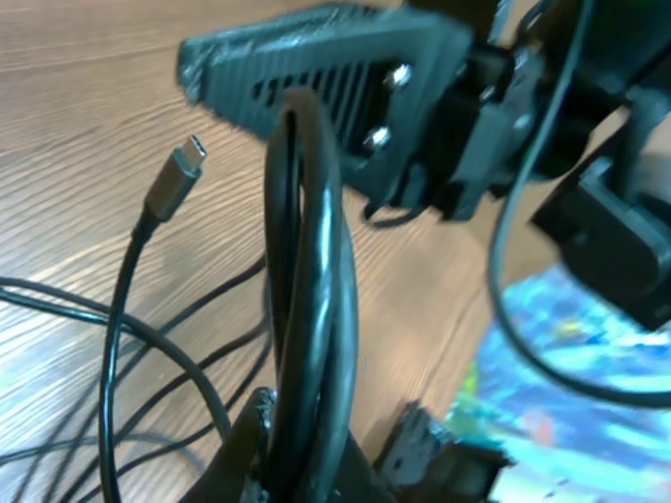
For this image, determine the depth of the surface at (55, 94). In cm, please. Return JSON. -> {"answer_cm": 47.8}
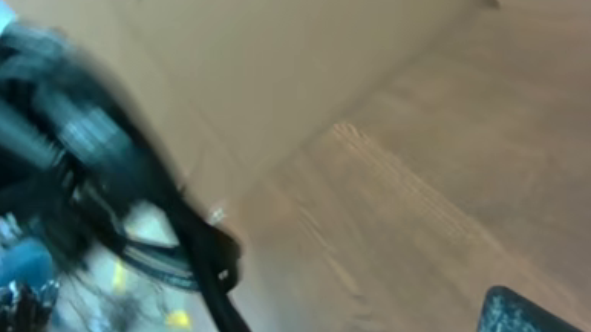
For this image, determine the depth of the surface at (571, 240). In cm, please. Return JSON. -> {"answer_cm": 51.5}
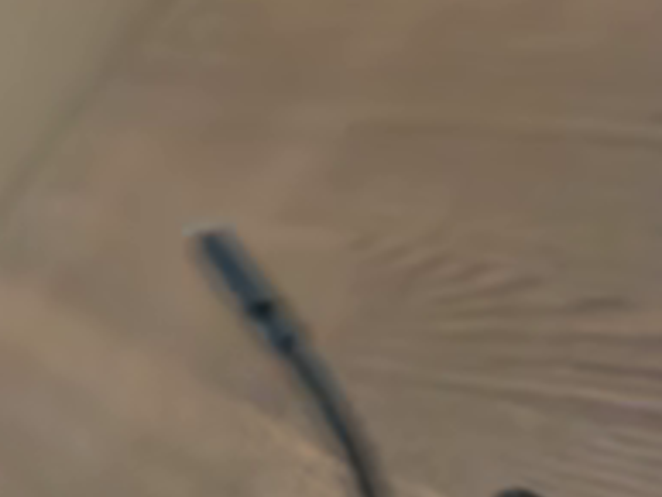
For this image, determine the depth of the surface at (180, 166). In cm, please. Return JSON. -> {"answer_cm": 86.9}
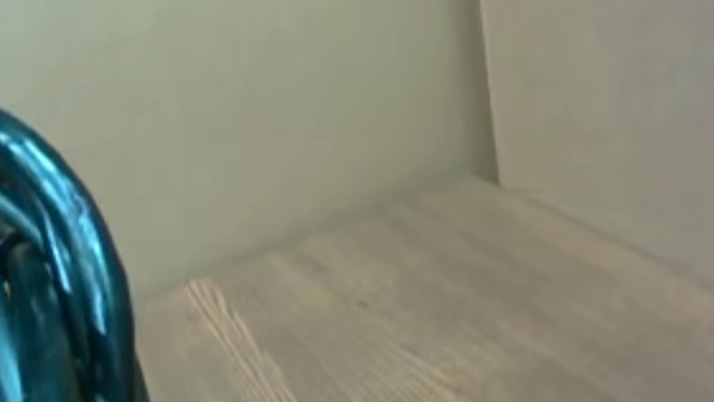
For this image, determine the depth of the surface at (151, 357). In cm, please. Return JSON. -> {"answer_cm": 86.8}
